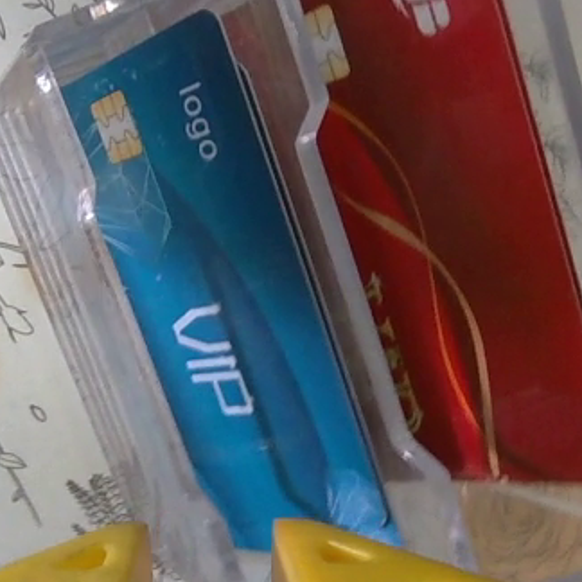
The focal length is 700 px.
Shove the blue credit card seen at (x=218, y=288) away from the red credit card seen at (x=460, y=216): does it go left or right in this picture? Left.
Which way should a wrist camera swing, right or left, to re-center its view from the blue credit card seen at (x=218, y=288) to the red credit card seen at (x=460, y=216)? Right.
